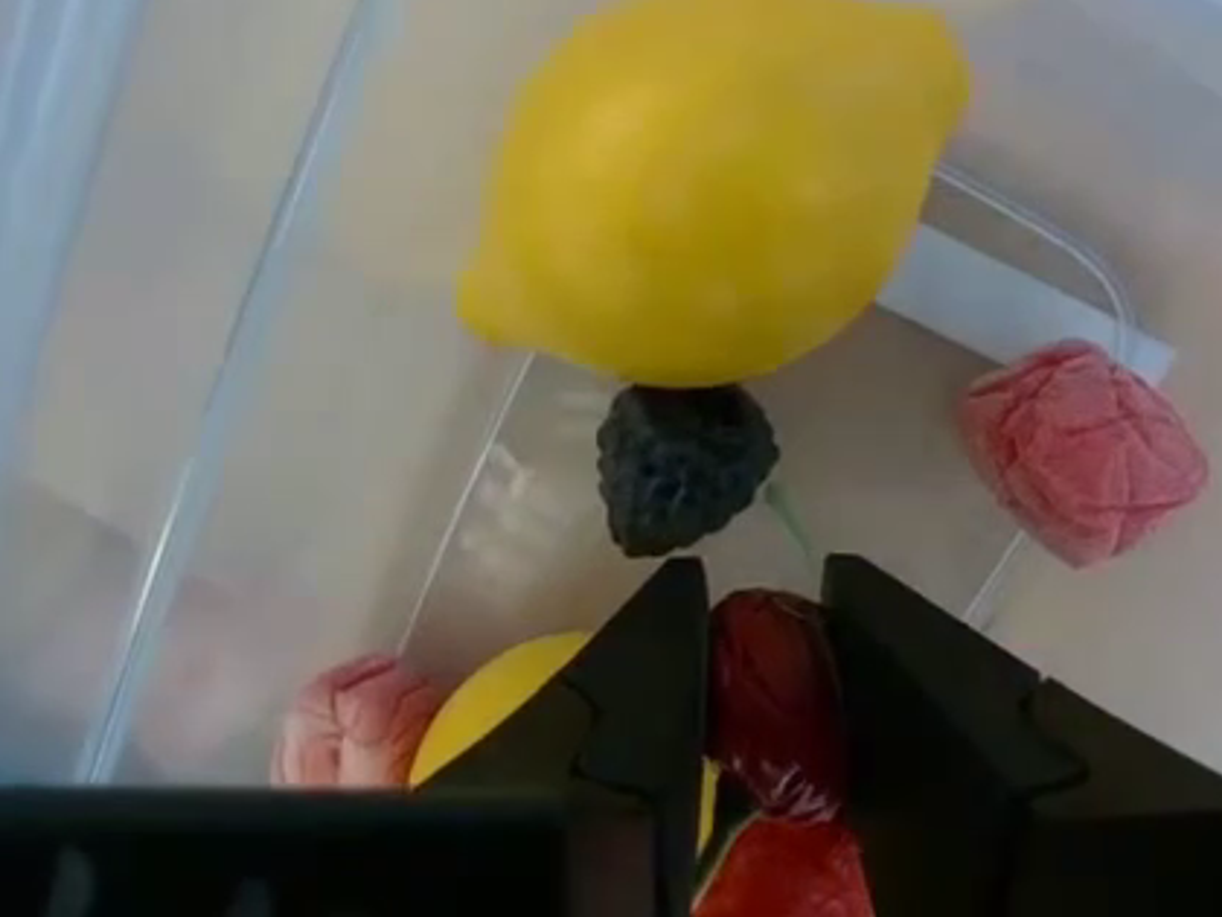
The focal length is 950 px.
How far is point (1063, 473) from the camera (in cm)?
11.0
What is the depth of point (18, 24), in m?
0.134
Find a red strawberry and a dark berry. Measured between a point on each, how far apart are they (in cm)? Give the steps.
Red strawberry: at (775, 708), depth ≈ 8.8 cm
Dark berry: at (685, 438), depth ≈ 11.9 cm
Offset in the image plane ≈ 2.6 cm
Depth offset = 11.9 - 8.8 = 3.1 cm
Distance = √(offset in the image plane² + depth offset²) = √(2.6² + 3.1²) = 4.0 cm
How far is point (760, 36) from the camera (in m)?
0.093
